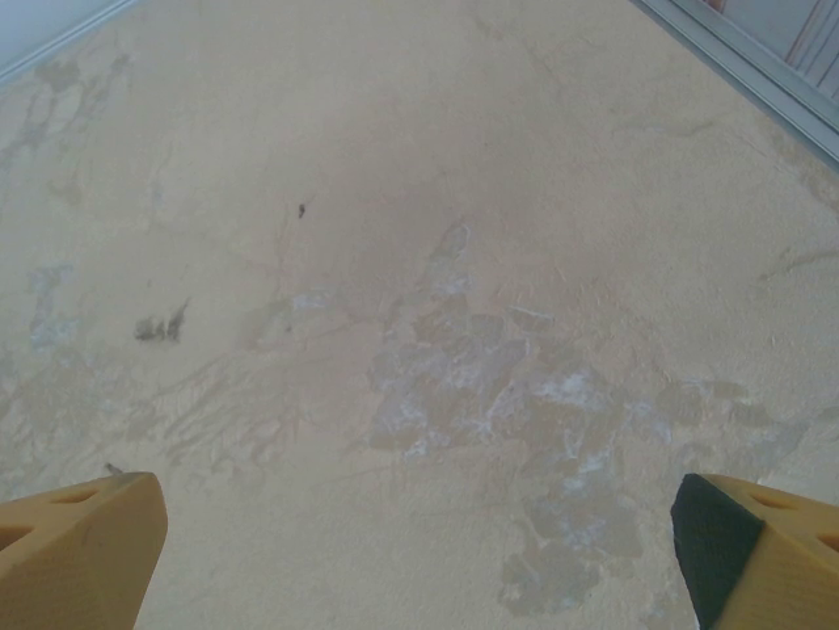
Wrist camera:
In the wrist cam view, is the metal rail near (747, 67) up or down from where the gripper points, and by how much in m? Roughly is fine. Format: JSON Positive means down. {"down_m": -0.07}
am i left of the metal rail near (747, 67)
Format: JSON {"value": true}
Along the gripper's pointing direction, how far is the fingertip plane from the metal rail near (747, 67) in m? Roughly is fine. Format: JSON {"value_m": 0.23}
